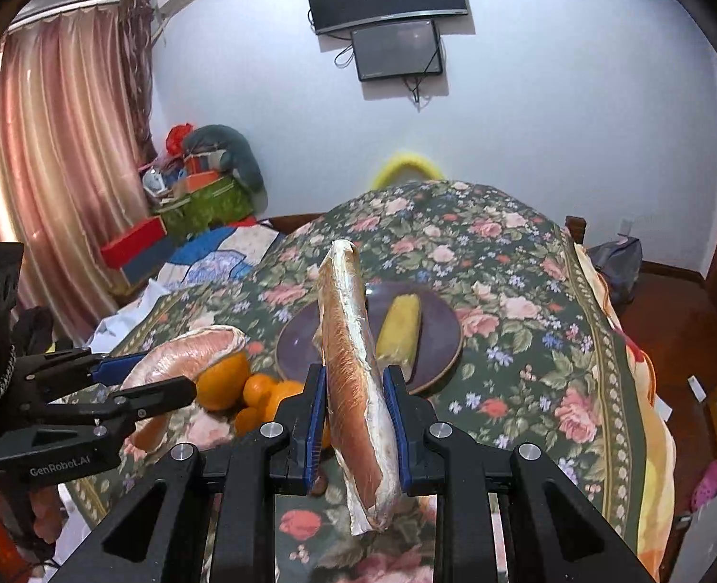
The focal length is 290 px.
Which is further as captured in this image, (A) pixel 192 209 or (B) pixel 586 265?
(A) pixel 192 209

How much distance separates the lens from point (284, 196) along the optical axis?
1703 mm

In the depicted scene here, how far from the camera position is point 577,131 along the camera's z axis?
0.974 meters

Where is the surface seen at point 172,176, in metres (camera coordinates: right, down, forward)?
(-1.151, -0.734, 1.478)

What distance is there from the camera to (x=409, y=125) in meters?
1.267

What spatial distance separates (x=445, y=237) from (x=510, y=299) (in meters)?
0.195

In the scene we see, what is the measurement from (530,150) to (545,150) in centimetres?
8.0

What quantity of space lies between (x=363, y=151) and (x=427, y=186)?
92.7cm

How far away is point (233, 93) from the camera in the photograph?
1.372 metres

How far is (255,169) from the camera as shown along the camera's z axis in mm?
1559

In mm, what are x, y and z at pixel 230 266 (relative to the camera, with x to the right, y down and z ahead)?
(-432, -88, 932)

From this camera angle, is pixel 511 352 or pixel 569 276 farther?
pixel 569 276

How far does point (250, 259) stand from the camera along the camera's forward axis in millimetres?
969

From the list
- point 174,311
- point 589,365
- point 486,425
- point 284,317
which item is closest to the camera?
point 486,425

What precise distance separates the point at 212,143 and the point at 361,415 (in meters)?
1.826

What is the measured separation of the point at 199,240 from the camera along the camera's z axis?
3.377 ft

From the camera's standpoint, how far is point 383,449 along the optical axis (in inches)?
2.94

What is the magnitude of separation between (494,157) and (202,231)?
5.137 ft

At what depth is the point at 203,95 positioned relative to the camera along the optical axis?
4.618ft

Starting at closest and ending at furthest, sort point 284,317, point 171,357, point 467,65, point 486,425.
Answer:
point 171,357 < point 486,425 < point 284,317 < point 467,65

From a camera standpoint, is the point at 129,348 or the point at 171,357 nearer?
the point at 171,357

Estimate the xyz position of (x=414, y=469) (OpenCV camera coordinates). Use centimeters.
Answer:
(1.5, 4.5, 6.5)

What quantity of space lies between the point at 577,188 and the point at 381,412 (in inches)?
64.61
